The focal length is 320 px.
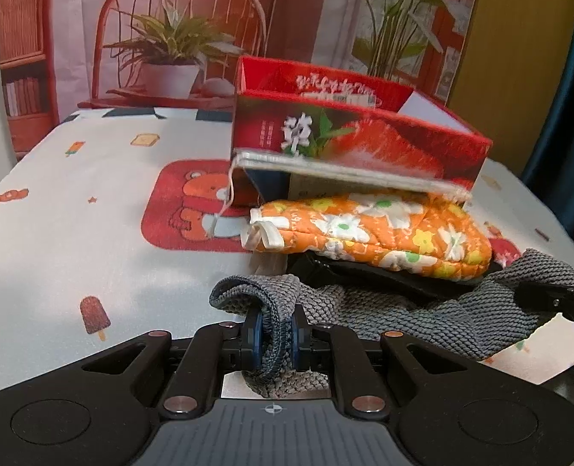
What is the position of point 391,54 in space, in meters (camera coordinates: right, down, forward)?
(0.272, -0.453, 0.683)

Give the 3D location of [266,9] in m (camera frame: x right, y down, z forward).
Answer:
(-0.043, -0.519, 0.598)

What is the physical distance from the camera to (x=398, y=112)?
51.7 centimetres

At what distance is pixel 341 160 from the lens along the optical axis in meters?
0.316

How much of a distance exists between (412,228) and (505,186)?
54.2 cm

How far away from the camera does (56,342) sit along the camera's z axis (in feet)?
0.589

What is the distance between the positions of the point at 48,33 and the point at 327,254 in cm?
91.9

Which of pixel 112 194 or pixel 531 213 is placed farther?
pixel 531 213

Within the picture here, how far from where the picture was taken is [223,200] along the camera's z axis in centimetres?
35.1

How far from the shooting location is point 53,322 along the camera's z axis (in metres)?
0.191

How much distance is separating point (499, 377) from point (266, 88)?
505mm

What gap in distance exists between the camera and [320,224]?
0.192 metres

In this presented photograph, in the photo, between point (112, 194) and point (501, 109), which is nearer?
point (112, 194)

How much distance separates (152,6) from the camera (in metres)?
0.555

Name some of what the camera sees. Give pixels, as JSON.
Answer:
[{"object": "grey knitted cloth", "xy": [386, 308]}]

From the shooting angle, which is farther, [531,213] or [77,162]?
[531,213]

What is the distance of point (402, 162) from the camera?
32.2 centimetres

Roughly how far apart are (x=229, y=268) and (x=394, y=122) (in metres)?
0.214
